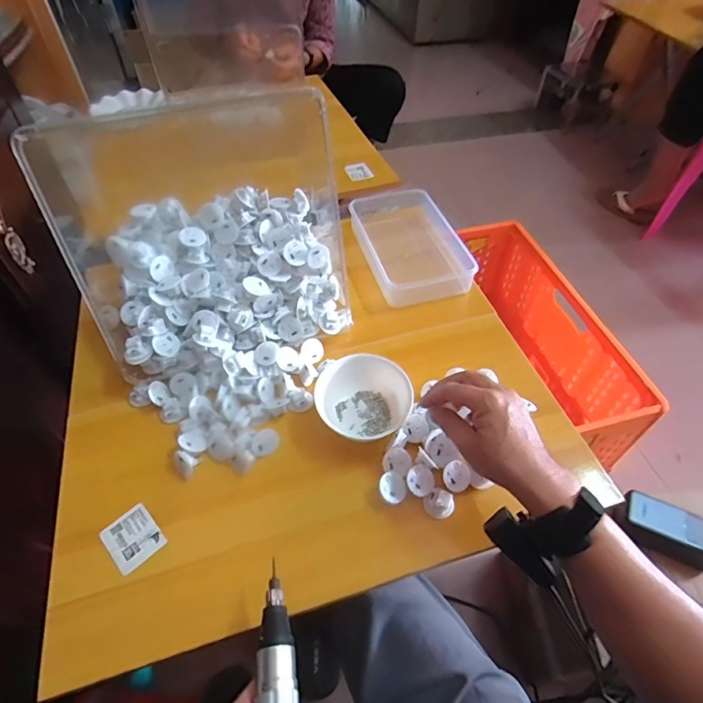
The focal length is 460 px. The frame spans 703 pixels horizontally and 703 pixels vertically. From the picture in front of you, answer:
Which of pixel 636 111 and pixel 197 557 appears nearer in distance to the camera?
pixel 197 557

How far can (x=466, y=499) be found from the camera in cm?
50.4

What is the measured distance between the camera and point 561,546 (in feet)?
1.298

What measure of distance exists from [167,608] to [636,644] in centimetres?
41.0

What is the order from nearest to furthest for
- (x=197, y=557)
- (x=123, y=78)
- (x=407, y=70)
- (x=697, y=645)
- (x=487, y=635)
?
(x=697, y=645) → (x=197, y=557) → (x=487, y=635) → (x=123, y=78) → (x=407, y=70)

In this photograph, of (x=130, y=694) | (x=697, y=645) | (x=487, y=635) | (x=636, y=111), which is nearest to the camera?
(x=697, y=645)

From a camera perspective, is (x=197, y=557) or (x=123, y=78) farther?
(x=123, y=78)

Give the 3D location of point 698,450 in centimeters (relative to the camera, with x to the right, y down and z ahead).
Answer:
(105.4, 30.1, 137.8)

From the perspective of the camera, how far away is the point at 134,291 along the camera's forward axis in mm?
582

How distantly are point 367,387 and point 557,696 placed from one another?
1.904 feet

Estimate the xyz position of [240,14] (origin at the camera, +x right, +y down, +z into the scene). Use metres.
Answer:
(-0.297, -0.903, 1.227)

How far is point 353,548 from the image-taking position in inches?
19.52

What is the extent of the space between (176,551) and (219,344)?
241 millimetres

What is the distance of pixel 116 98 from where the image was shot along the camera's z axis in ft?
3.421

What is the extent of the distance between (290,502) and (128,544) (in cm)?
17.1

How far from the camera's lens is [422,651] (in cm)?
48.2

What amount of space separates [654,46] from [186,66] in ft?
5.178

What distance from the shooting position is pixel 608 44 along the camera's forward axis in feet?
5.640

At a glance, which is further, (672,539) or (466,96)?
(466,96)

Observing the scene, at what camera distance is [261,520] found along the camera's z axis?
50.1 cm

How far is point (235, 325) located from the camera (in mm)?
592

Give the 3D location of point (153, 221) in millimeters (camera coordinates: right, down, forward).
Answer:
(-258, -170, 598)

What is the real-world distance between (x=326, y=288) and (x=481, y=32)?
7.690 feet
